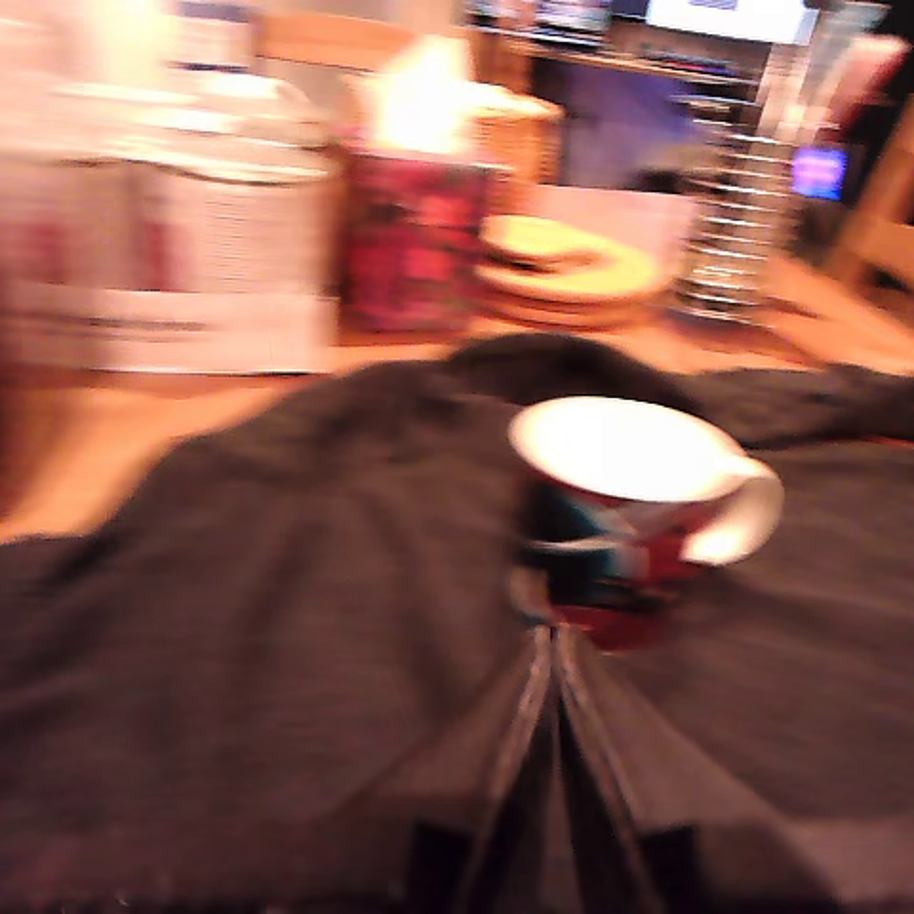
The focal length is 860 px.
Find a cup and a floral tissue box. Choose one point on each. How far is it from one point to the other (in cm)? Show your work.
Cup: at (648, 496), depth: about 32.0 cm
Floral tissue box: at (416, 208), depth: about 62.6 cm
Difference in the image plane: about 23.3 cm
Depth difference = 62.6 - 32.0 = 30.6 cm
Distance = sqrt(difference in the image plane^2 + depth difference^2) = sqrt(23.3^2 + 30.6^2) = 38.5 cm
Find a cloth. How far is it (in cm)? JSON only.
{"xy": [181, 686], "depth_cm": 29.4}
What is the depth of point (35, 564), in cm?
32.2
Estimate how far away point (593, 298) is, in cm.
73.2
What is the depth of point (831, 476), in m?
0.48
